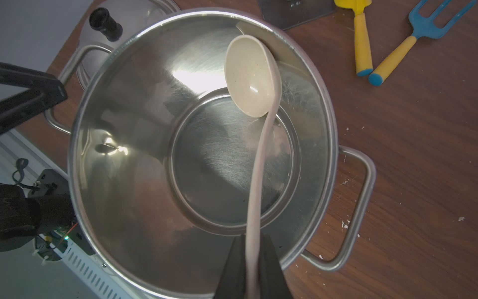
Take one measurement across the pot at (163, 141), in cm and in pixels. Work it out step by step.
Real size ≈ 26.4 cm
Edges: (69, 182), (335, 124)
Apparent size = √((335 − 69)² + (182 − 124)²) = 272 px
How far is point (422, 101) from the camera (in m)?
0.294
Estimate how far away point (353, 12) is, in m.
0.328
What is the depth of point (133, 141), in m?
0.237
